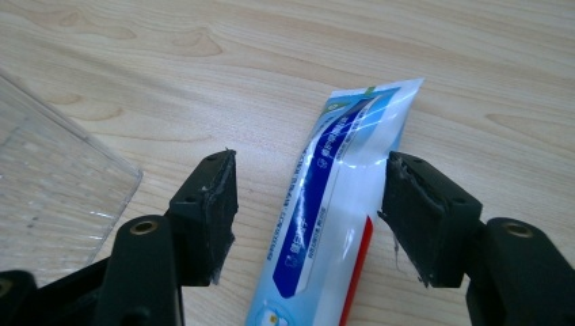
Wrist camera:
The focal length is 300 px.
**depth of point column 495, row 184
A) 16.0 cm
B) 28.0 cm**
A

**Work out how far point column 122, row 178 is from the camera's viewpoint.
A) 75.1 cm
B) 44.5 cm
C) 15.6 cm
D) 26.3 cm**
C

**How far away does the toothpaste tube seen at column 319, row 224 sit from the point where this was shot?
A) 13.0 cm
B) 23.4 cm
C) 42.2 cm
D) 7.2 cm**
A

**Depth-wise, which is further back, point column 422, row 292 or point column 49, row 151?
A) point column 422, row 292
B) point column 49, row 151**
A

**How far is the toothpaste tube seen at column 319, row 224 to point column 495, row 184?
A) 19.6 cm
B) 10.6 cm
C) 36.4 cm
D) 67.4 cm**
B

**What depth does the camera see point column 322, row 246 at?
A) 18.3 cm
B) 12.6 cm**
B

